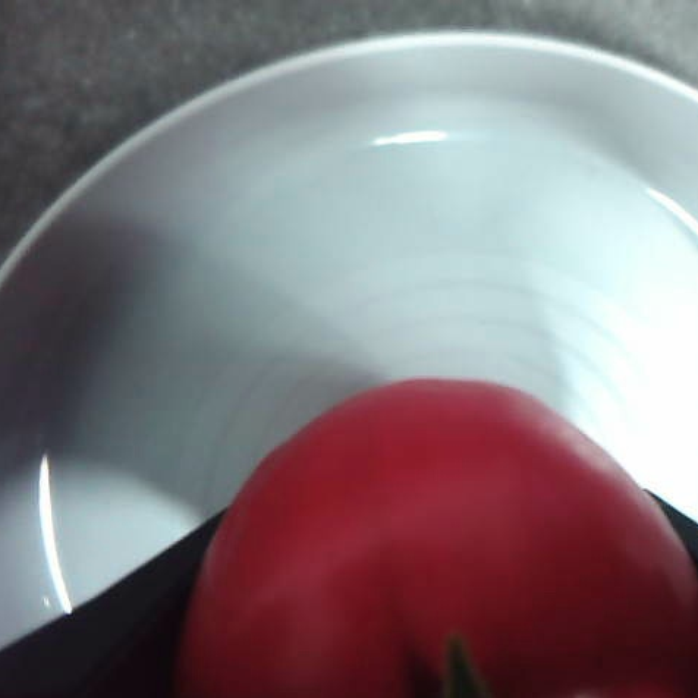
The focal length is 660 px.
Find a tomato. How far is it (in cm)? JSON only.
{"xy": [446, 549], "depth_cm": 7.5}
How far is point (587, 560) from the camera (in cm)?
7.7
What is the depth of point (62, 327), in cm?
11.4
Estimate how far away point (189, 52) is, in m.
0.114
